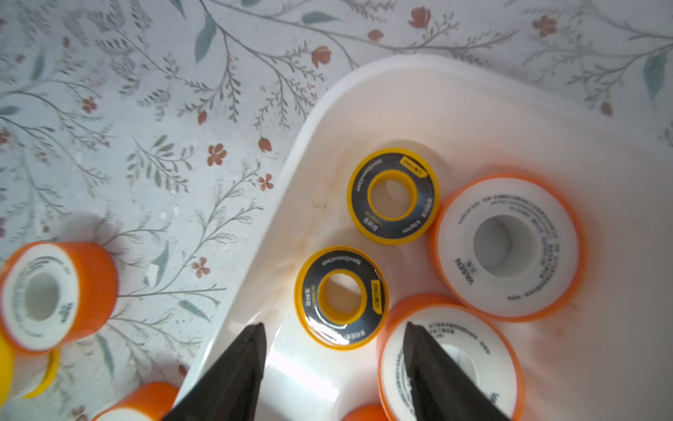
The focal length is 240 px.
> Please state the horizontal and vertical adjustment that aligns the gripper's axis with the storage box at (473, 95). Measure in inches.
2.4in to the right and 3.2in up
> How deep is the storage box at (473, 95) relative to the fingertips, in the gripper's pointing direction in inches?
2.0in
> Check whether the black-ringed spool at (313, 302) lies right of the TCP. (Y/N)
N
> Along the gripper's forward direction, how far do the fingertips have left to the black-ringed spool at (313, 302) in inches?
1.6in
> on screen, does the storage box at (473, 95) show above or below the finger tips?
above
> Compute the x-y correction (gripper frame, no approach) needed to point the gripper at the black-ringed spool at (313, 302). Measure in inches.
0.5in to the left and 1.0in down
